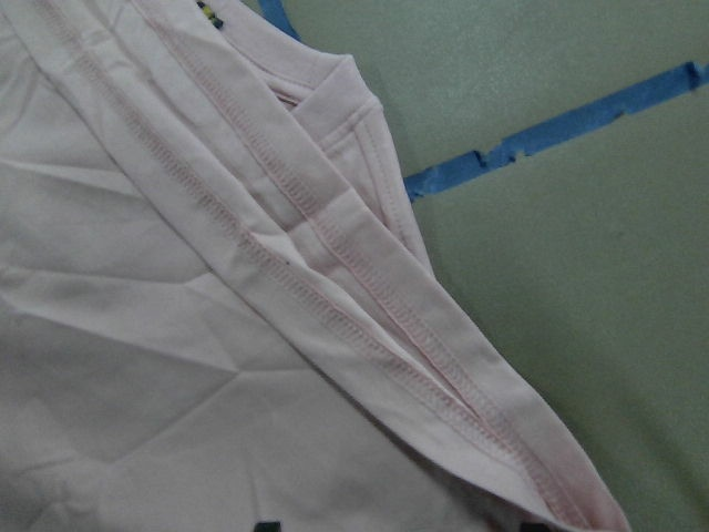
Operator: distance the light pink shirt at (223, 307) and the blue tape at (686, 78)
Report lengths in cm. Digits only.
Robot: 18.4
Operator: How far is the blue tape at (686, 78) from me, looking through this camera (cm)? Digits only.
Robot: 17.9
